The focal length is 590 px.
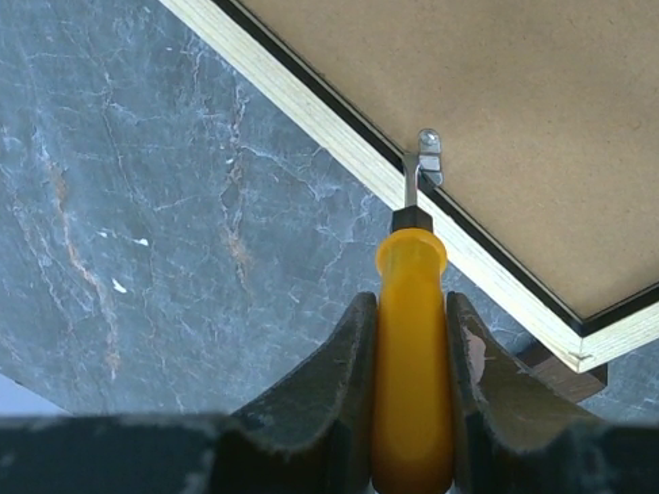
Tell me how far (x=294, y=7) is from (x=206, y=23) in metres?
0.030

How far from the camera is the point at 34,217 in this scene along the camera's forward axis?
1.133 ft

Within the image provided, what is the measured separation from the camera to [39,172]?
1.046ft

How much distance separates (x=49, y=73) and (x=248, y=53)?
4.65 inches

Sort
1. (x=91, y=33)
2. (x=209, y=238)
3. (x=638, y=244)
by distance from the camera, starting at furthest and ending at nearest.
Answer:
(x=209, y=238) > (x=91, y=33) > (x=638, y=244)

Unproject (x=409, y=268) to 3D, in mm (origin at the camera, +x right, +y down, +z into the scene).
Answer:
(20, 5, 143)

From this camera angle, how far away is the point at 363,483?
8.8cm

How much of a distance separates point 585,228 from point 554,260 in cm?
2.0

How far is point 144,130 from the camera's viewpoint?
0.896ft

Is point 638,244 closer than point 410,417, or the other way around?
point 410,417

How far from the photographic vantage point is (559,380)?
0.818ft

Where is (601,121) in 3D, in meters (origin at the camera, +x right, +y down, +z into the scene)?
(0.088, -0.041, 0.177)

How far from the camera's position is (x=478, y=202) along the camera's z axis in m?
0.216

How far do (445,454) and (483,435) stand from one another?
37 mm

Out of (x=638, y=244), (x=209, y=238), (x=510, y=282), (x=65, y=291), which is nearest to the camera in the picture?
(x=638, y=244)

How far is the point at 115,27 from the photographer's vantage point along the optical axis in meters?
0.245

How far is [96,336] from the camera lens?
0.401 m

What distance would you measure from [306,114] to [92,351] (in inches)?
10.87

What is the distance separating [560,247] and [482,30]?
0.087 metres

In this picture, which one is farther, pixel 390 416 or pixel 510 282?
pixel 510 282

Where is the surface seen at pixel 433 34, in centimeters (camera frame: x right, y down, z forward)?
(3.4, -6.9, 18.4)

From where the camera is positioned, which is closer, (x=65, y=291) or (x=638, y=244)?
(x=638, y=244)

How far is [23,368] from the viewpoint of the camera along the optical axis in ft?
1.533
